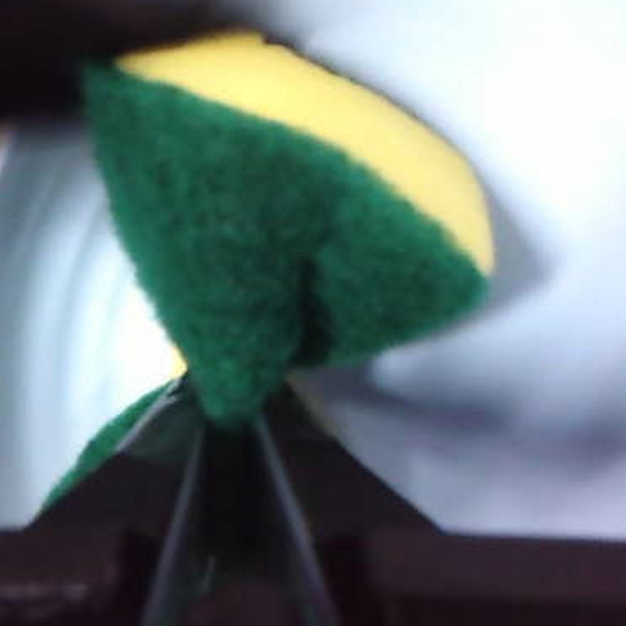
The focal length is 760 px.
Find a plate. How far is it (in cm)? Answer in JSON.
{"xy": [621, 156], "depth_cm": 17.2}
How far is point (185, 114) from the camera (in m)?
0.14
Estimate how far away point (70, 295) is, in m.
0.22
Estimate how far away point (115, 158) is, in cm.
14.1
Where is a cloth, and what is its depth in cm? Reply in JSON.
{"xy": [285, 222], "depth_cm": 13.7}
